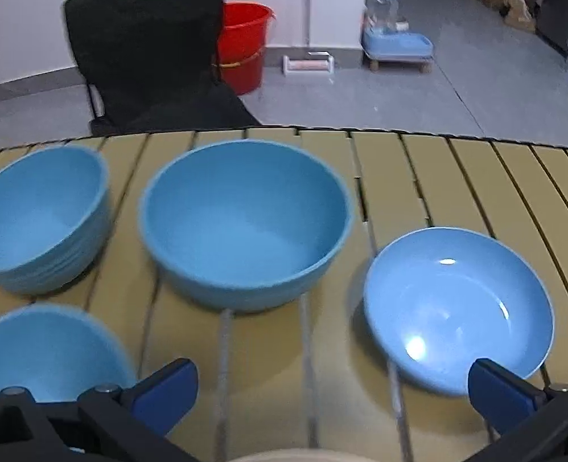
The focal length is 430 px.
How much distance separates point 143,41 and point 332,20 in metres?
0.954

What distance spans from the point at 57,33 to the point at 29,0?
0.216 m

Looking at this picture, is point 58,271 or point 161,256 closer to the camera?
point 161,256

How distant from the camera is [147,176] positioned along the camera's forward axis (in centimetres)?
42.7

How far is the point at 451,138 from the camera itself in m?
0.467

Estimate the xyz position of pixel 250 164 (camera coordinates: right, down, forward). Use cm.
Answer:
(-2.8, -5.4, 34.5)

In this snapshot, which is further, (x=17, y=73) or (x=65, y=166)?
(x=17, y=73)

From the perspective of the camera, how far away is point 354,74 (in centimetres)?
163.7

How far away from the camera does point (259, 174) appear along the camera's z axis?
1.140ft

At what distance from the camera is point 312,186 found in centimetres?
33.1

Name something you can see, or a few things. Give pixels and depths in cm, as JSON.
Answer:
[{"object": "red bucket", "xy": [243, 44], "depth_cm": 134.7}, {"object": "shallow blue plate", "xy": [459, 306], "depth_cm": 30.0}, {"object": "black chair", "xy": [149, 49], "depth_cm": 83.7}]

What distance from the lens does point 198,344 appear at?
0.293m

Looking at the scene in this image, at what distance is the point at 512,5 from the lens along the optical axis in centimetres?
233.7

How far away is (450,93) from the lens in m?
1.559

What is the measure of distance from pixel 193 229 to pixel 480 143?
0.343 metres

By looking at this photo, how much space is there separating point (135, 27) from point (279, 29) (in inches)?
35.52

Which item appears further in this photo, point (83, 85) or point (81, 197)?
point (83, 85)

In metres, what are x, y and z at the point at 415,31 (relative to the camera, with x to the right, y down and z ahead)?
(0.682, -1.102, 2.065)
